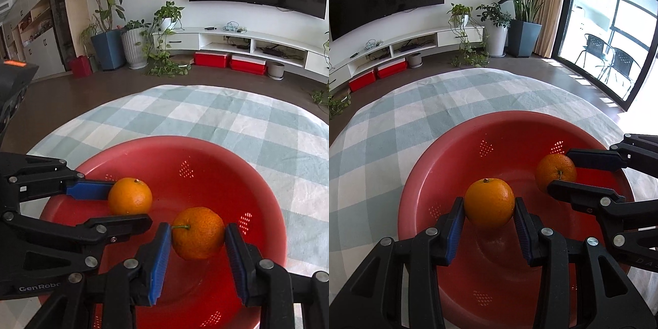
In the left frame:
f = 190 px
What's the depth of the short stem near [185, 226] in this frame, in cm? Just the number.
11.5

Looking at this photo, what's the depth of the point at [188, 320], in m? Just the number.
0.104

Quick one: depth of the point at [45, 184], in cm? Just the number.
13.3

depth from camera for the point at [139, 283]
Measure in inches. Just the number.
2.6

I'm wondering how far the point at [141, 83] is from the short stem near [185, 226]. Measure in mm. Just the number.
1861

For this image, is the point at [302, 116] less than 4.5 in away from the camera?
No.

